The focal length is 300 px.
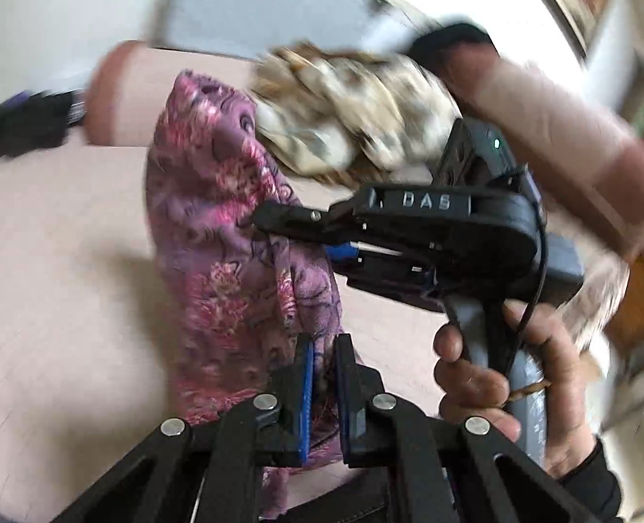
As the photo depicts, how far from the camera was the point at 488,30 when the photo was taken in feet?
2.74

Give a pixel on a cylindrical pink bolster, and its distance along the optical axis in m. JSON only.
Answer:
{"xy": [131, 91], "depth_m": 0.537}

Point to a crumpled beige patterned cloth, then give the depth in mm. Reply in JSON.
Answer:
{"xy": [356, 116], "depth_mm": 652}

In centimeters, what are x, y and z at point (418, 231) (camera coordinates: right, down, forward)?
(3.6, -1.1, 10.9)

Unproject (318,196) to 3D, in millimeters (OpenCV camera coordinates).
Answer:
(-8, -154, 708)

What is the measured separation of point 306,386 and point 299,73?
0.75 m

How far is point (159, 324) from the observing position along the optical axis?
33.7 cm

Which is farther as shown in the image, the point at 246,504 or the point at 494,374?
the point at 494,374

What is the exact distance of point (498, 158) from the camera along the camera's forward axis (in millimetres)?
127

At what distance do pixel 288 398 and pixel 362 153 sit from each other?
761 mm

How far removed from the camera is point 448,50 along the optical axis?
83.5 cm

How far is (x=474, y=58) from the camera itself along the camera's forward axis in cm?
75.0

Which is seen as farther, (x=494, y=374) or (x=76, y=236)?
(x=76, y=236)

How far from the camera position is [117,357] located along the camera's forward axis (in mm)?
280

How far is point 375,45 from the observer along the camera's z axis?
3.056 ft

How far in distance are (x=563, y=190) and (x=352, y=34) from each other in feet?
2.86

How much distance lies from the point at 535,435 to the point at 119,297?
438mm

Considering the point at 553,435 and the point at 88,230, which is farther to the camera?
the point at 88,230

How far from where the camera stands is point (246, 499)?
4.4cm
